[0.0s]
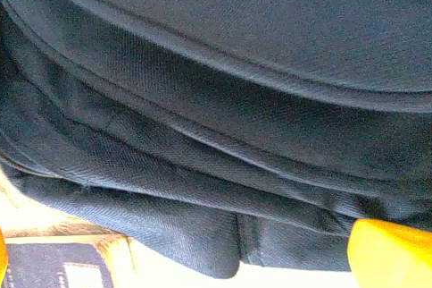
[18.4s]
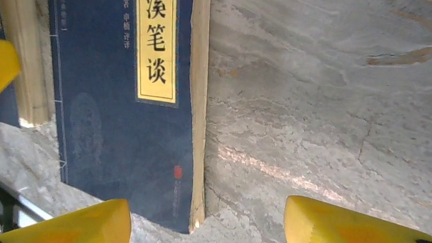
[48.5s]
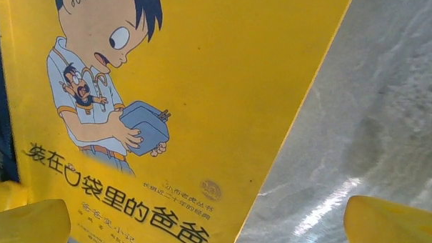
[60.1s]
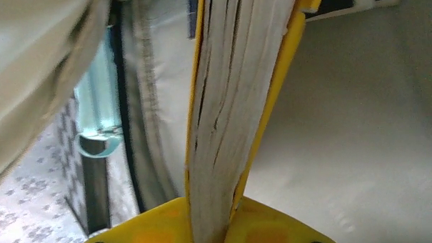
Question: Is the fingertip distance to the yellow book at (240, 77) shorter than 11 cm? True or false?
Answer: True

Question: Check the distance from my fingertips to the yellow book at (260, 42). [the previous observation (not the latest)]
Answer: 5.8 cm

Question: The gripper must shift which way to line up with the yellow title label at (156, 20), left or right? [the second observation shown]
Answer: Left

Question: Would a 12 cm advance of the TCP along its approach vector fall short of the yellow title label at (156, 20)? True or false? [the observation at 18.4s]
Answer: False

